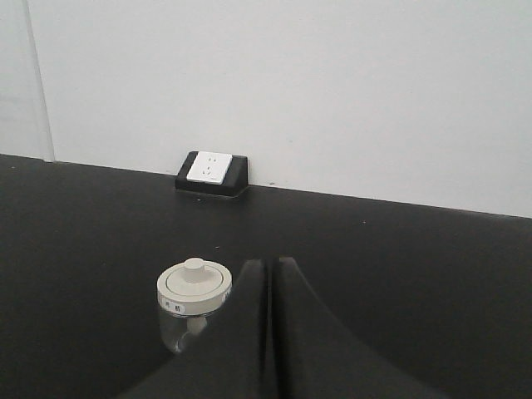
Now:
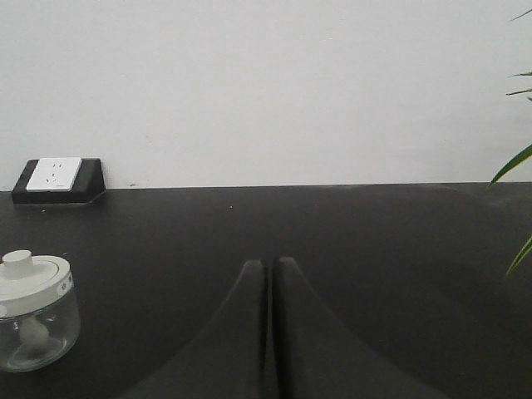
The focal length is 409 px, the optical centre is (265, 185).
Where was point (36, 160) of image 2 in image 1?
[195, 152]
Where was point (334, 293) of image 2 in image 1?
[471, 345]
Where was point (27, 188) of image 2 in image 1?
[188, 177]
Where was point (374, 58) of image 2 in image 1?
out of view
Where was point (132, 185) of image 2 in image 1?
[271, 184]
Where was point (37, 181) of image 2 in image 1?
[196, 172]
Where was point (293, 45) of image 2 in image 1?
[455, 62]
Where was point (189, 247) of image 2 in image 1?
[324, 261]
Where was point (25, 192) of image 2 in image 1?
[185, 181]
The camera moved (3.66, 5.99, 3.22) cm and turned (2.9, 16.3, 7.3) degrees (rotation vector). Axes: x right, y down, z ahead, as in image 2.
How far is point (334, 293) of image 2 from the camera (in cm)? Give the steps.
Same point in image 1: (471, 345)
Lens distortion: small
With the camera's turn undone = (471, 345) rotated by (-2.9, -16.3, -7.3) degrees = (361, 334)
Disparity in y = 334 − 293 = 41 px
Pixels from centre = 334 − 185 = 149 px
Depth = (focal length × move down − pixels from centre × move ahead) ÷ disparity = (409 × 5.99 − 149 × 3.22) ÷ 41 = (2449.91 − 479.78) ÷ 41 = 1970.13 ÷ 41 = 48.1 cm
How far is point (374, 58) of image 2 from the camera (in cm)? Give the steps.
Same point in image 1: out of view, so can't triangulate
Estimated depth ≈ 81.1 cm
